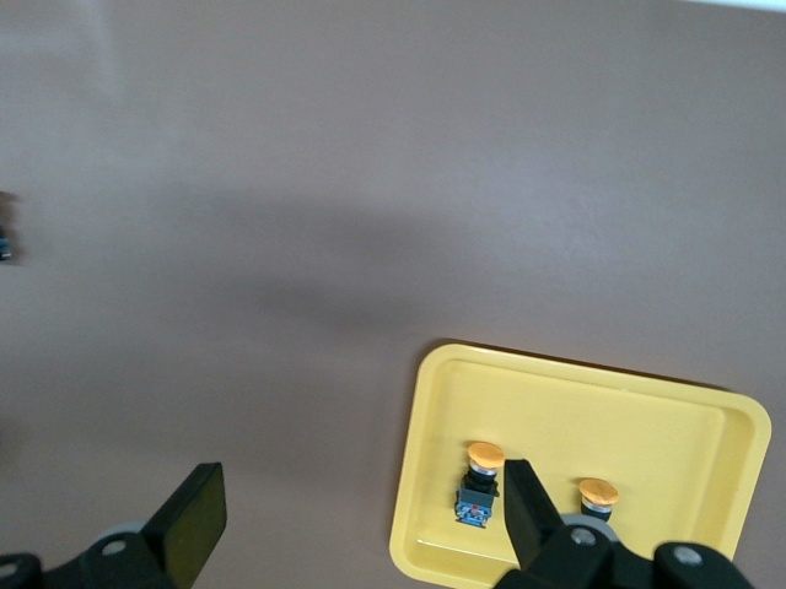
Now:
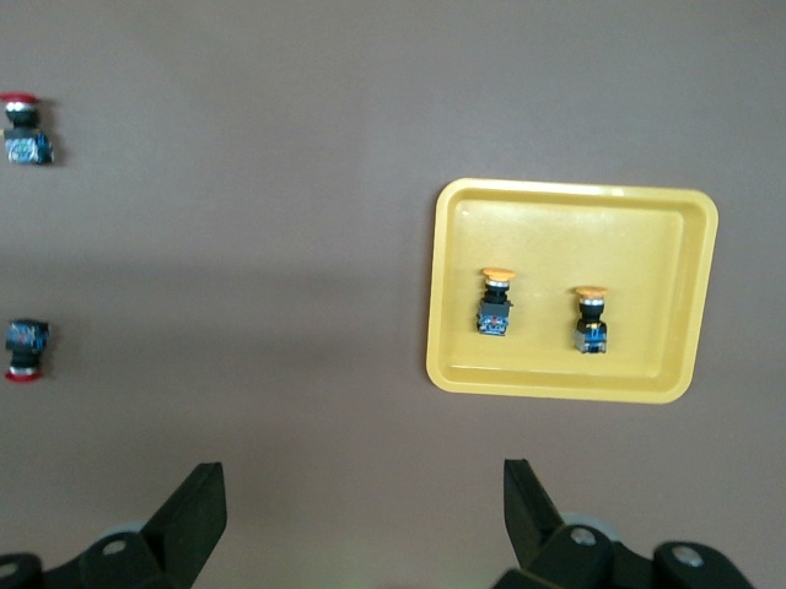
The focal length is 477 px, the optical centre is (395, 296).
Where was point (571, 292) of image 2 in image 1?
[574, 483]
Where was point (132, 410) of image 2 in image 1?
[62, 529]
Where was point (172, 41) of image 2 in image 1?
[140, 140]
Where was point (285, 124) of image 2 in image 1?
[256, 247]
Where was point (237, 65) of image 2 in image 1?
[209, 175]
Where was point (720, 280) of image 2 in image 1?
[766, 497]
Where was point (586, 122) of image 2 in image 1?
[616, 289]
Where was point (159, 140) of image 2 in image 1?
[116, 247]
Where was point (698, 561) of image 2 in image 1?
on the gripper
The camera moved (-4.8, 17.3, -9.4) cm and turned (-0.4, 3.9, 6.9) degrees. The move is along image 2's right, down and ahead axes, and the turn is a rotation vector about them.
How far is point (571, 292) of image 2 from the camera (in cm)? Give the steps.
In image 1: (574, 483)
Lens distortion: small
With the camera's turn undone = (574, 483) rotated by (0.4, -3.9, -6.9) degrees = (558, 454)
Shift in y = 454 − 292 = 162 px
Pixels from centre = 454 − 296 = 158 px
Depth = (focal length × move down − pixels from centre × move ahead) ÷ shift = (477 × 17.3 − 158 × (-9.4)) ÷ 162 = (8252.1 − (-1485.2)) ÷ 162 = 9737.3 ÷ 162 = 60.1 cm
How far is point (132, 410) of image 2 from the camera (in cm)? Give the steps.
In image 1: (62, 529)
Lens distortion: small
With the camera's turn undone = (62, 529) rotated by (0.4, -3.9, -6.9) degrees = (45, 578)
Shift in y = 578 − 410 = 168 px
Pixels from centre = 578 − 296 = 282 px
Depth = (focal length × move down − pixels from centre × move ahead) ÷ shift = (477 × 17.3 − 282 × (-9.4)) ÷ 168 = (8252.1 − (-2650.8)) ÷ 168 = 10902.9 ÷ 168 = 64.9 cm
